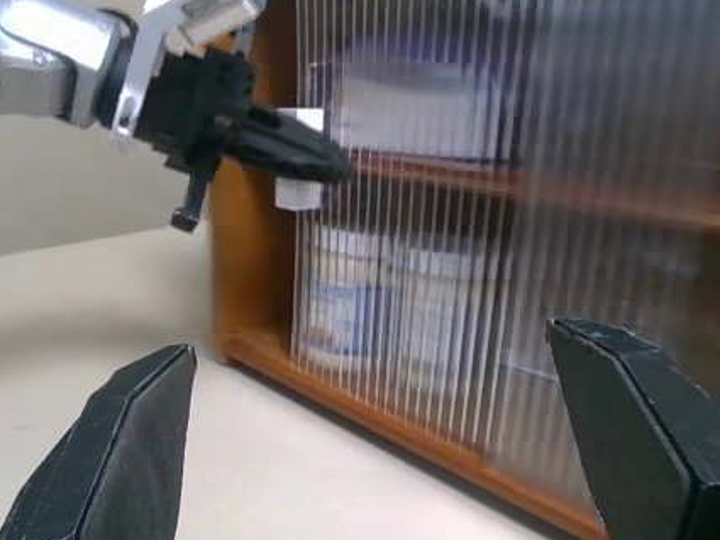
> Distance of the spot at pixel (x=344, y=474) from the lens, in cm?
37.0 centimetres.
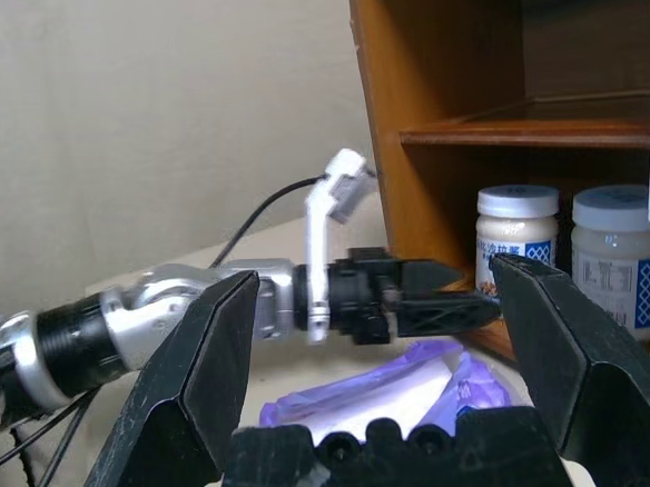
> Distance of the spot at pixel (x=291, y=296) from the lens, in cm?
27.2 centimetres.
